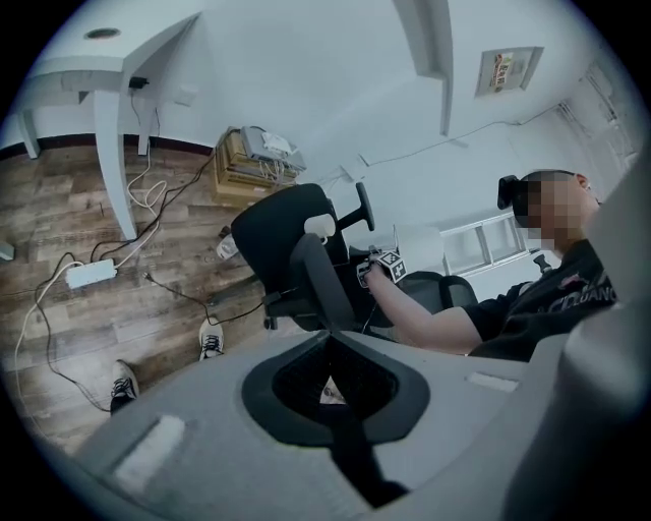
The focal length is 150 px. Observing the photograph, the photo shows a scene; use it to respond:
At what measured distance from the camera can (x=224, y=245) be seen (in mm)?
641

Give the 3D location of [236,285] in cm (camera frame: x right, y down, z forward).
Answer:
(-47.1, 15.5, 72.6)

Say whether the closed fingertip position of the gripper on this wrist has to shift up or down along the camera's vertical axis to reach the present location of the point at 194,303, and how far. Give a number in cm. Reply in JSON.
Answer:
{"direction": "down", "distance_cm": 17.1}

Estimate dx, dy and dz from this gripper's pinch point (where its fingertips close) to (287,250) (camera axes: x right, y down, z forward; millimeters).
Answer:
(-128, -68, 343)

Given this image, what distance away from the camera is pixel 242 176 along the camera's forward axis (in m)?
0.723

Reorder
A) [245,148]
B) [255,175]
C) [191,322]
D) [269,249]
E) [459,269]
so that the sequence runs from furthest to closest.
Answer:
[459,269]
[255,175]
[245,148]
[191,322]
[269,249]

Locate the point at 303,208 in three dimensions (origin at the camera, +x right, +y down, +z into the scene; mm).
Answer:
(-88, -177, 556)

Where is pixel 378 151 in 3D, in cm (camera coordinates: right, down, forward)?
(43.6, -88.6, 112.5)

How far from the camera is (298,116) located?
2.360ft

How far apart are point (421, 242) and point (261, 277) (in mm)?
519

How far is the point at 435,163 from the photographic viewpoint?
106.8 cm

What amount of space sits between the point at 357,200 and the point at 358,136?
1.996ft

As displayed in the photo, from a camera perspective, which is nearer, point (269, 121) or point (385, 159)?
point (269, 121)

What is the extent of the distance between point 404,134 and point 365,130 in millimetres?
347

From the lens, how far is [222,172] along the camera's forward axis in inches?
25.80

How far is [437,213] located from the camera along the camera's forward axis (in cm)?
115.3

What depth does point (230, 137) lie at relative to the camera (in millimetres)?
589

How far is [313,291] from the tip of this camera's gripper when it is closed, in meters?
0.128

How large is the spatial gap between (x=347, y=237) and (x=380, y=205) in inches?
18.88

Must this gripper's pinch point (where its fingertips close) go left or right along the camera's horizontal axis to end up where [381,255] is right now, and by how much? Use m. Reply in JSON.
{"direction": "right", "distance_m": 0.174}

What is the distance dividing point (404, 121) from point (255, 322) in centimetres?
168.0

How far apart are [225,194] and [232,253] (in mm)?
354

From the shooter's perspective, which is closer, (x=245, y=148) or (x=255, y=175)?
(x=245, y=148)

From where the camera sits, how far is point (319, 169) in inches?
48.09

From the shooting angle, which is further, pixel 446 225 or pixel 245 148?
pixel 446 225

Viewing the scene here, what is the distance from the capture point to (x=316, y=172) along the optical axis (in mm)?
1249

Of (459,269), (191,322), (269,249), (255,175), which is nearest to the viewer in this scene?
(269,249)
